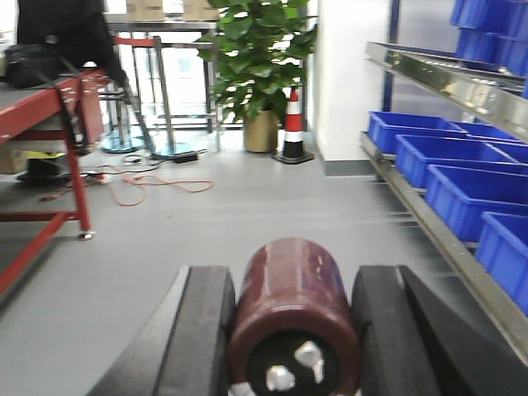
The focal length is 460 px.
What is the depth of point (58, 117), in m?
1.919
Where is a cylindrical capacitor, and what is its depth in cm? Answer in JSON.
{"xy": [294, 346], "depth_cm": 9.7}
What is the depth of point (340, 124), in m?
2.544
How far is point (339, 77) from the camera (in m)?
2.453
